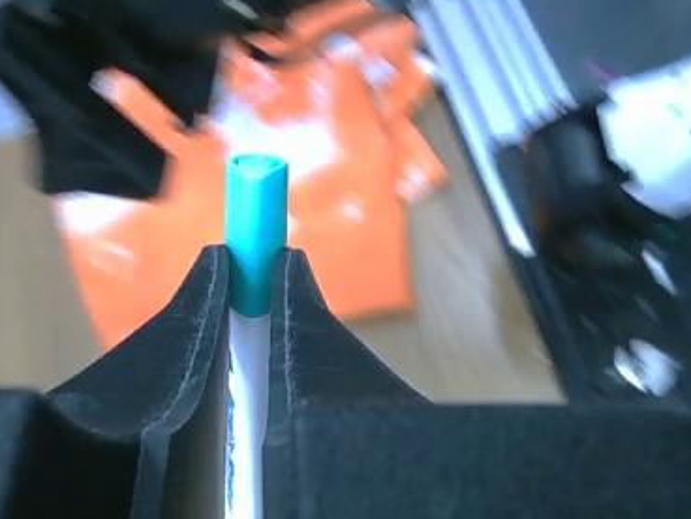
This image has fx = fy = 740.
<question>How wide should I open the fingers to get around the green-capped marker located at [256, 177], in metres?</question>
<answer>About 0.011 metres</answer>
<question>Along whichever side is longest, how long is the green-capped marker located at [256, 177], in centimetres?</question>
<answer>About 3.0 centimetres</answer>
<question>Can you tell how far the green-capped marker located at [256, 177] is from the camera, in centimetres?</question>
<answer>About 13.6 centimetres</answer>
